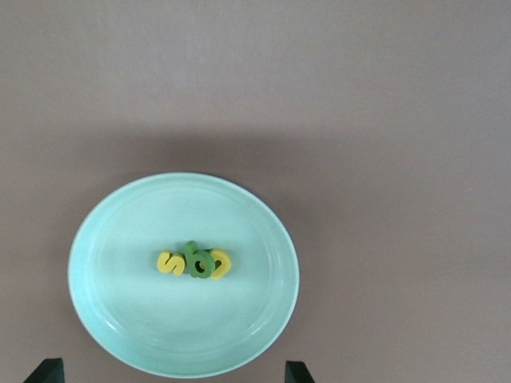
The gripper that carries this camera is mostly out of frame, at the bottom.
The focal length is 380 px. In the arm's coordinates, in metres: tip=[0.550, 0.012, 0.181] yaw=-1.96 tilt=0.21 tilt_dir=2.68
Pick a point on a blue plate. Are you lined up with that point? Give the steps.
Blue plate: at (177, 327)
Spot straight below the gripper: (191, 238)
Error right in the picture ~ -0.014 m
Error up in the picture ~ -0.091 m
Picture right, in the arm's axes = (cos(yaw), sin(yaw)) = (cos(-1.96), sin(-1.96)) = (-0.379, -0.925)
Picture up, in the arm's axes = (-sin(yaw), cos(yaw)) = (0.925, -0.379)
Move = error right * picture right + error up * picture up = -0.014 * (-0.379, -0.925) + (-0.091) * (0.925, -0.379) = (-0.079, 0.047) m
Target = tip + move = (0.550, 0.012) + (-0.079, 0.047) = (0.471, 0.059) m
Distance to move = sqrt((-0.079)**2 + 0.047**2) = 0.092 m
Lined up (within 0.02 m)? 0.092 >= 0.02, so no
